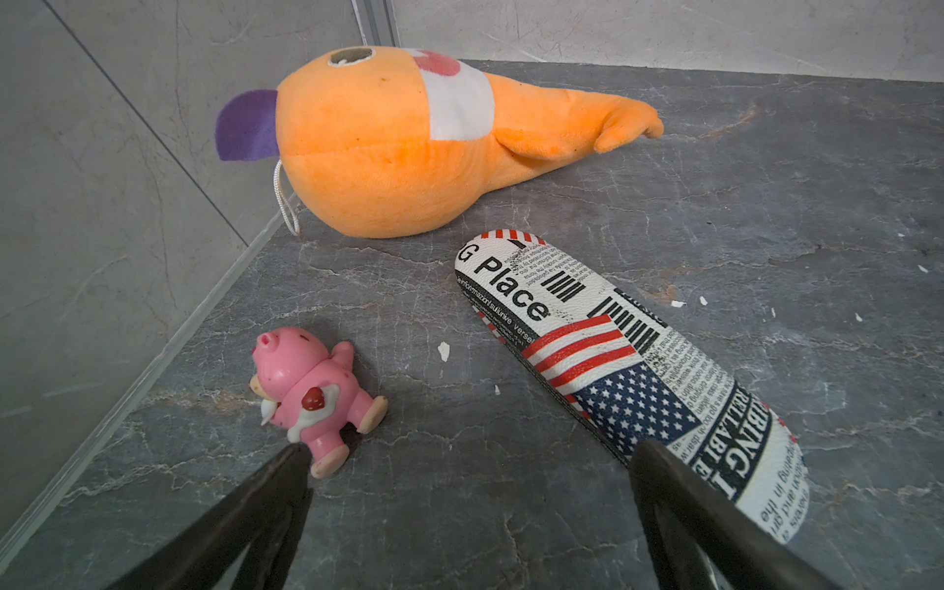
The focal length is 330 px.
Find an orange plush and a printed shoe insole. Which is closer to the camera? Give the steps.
Orange plush: pixel (408, 154), depth ≈ 15.3 cm
Printed shoe insole: pixel (613, 356), depth ≈ 13.2 cm
Depths: 13.2 < 15.3
Closer to the camera: printed shoe insole
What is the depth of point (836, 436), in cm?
13.7
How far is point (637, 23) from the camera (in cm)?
32.4
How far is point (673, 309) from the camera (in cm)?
17.5
